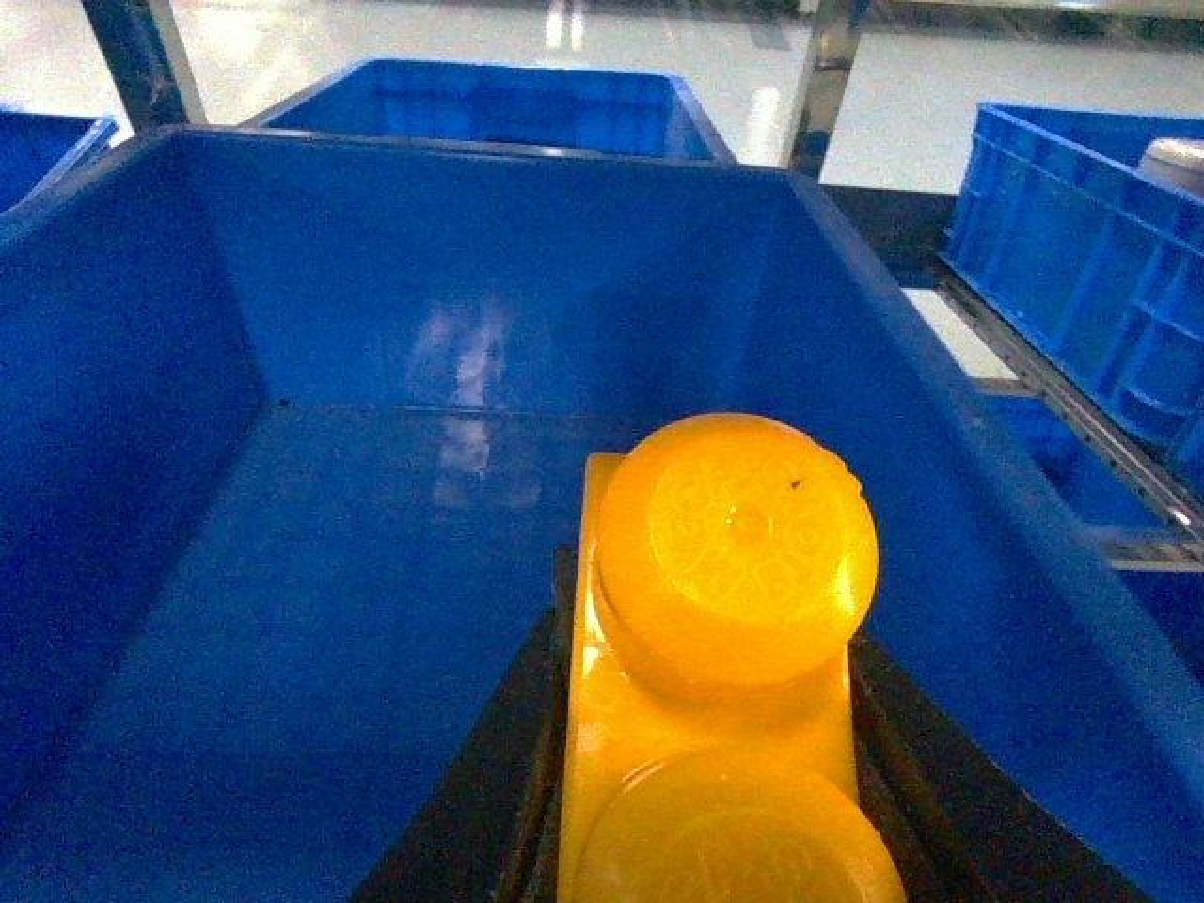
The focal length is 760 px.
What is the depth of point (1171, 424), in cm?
53.9
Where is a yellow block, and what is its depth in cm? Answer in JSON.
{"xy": [728, 565], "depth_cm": 6.9}
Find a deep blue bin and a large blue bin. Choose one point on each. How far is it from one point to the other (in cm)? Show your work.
Deep blue bin: at (636, 113), depth ≈ 80.0 cm
Large blue bin: at (315, 380), depth ≈ 48.7 cm
Difference across the image ≈ 38.7 cm
Depth difference = 80.0 - 48.7 = 31.3 cm
Distance = √(difference across the image² + depth difference²) = √(38.7² + 31.3²) = 49.8 cm
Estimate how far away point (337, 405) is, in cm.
49.6
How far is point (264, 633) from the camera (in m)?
0.36
